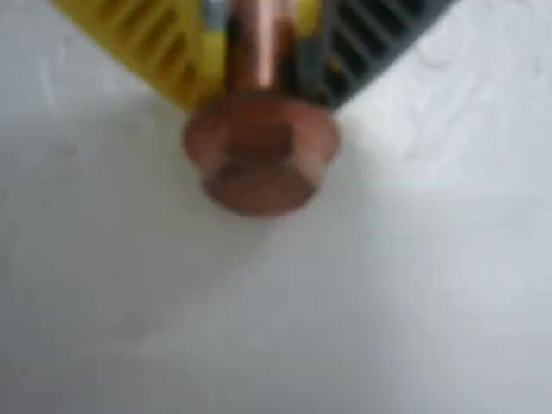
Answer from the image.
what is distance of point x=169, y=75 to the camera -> 0.078 m
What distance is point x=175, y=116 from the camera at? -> 0.109 m
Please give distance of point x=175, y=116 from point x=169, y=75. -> 0.032 m
